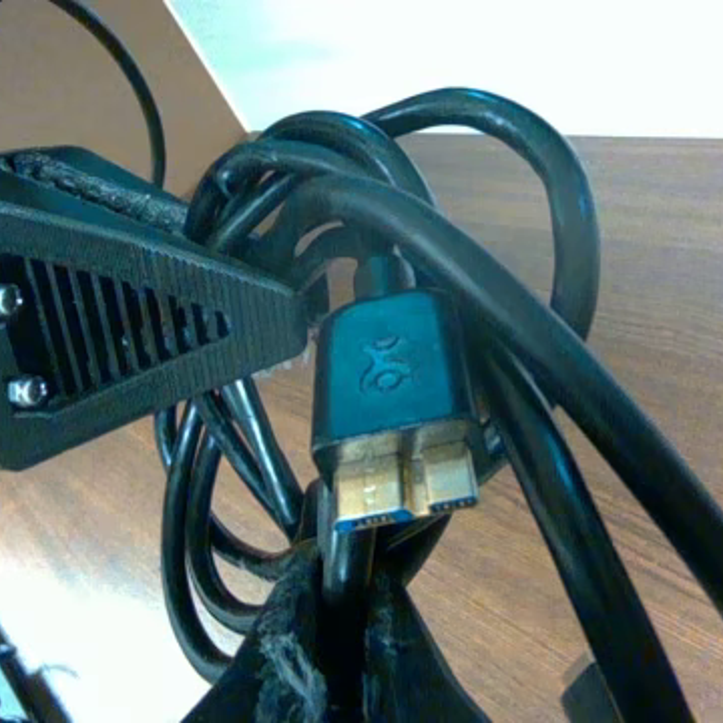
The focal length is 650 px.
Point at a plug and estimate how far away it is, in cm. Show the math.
Location: (392, 414)
Endpoints: (371, 298), (408, 518)
Size in pixels = √((408 - 371)² + (518 - 298)²) = 223 px
Real size ≈ 2.9 cm
Distance from the camera = focal length × real size / size in pixels = 650 × 2.9 / 223 = 8.5 cm
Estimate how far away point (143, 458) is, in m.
0.673
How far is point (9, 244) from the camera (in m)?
0.128
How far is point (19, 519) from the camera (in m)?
0.701
